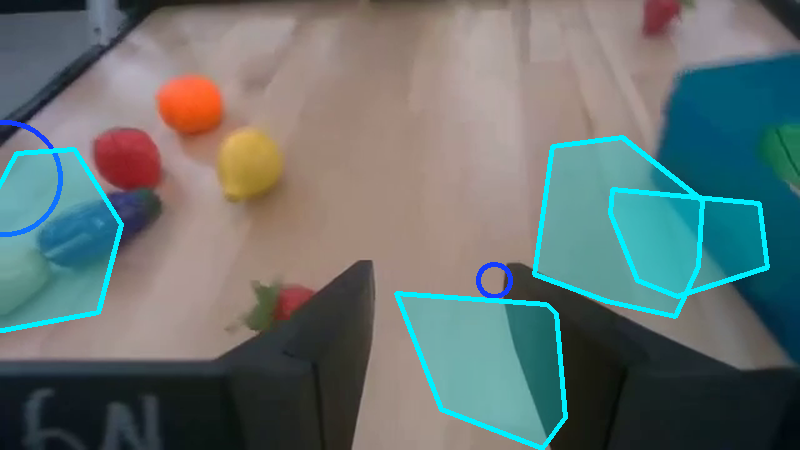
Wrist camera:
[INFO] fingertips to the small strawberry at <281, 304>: 12.6 centimetres
